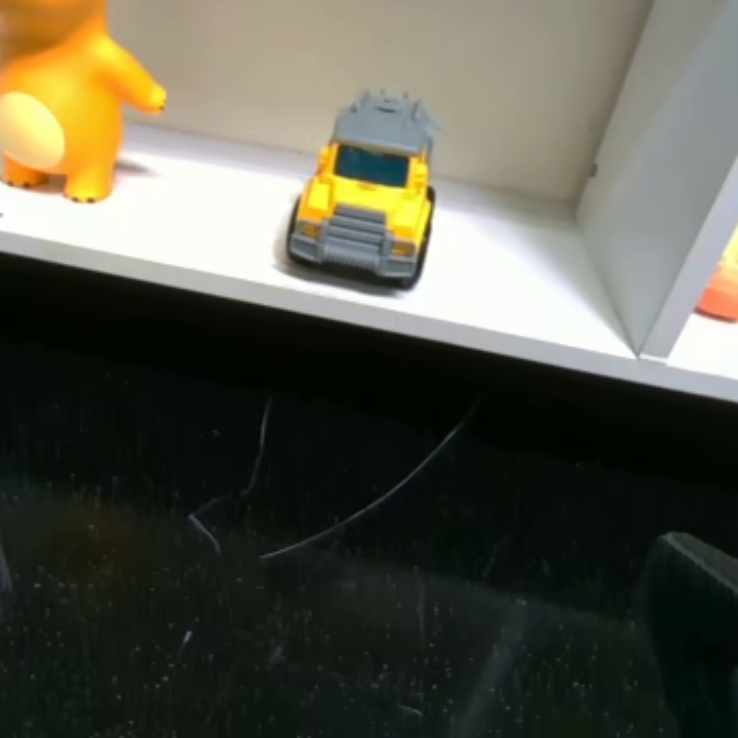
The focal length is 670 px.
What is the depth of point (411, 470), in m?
0.351
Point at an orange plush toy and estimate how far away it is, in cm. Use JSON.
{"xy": [66, 74], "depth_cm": 30.7}
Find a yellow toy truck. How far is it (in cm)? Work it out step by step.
Position in the image: (363, 214)
Opposite edges: (318, 170), (433, 200)
Size in pixels = sqrt((433 - 318)^2 + (200 - 170)^2) = 119 px
Actual size ≈ 5.4 cm
Depth = focal length * actual size / size in pixels = 670 * 5.4 / 119 = 30.4 cm
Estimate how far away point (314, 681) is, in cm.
24.7
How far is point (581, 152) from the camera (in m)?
0.416
